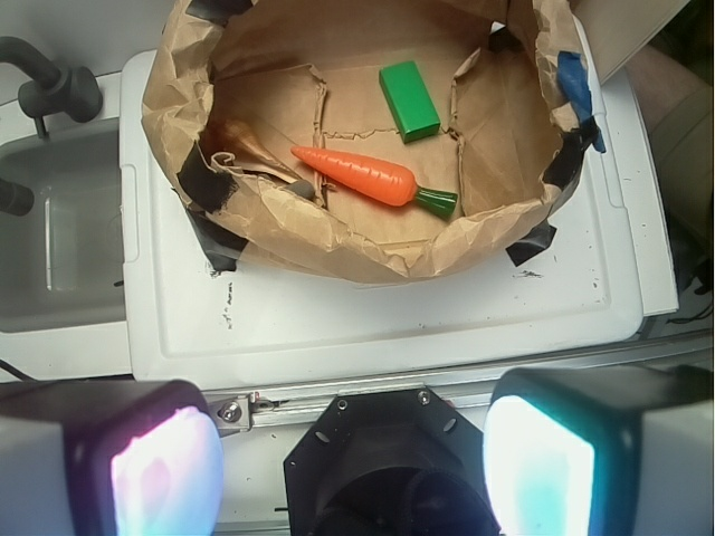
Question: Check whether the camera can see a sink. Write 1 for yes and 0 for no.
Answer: 1

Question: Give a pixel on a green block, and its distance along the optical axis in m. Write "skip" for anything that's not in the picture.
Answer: (407, 99), 0.286 m

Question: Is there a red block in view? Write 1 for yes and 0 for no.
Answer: 0

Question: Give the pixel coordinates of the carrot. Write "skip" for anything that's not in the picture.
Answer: (369, 178)

